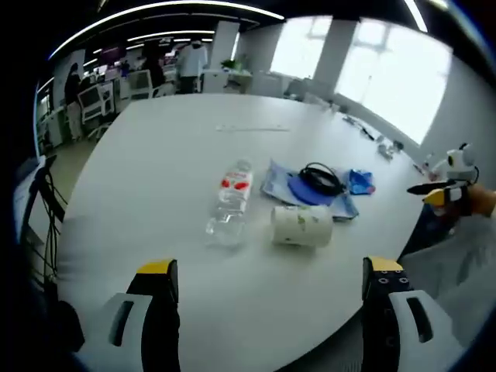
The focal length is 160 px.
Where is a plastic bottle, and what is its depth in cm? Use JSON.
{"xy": [226, 222], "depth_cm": 21.0}
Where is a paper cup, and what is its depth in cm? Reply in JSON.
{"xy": [297, 225], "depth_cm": 21.7}
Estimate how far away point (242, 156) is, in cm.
41.1
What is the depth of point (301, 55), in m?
2.739
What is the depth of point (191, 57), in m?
1.725
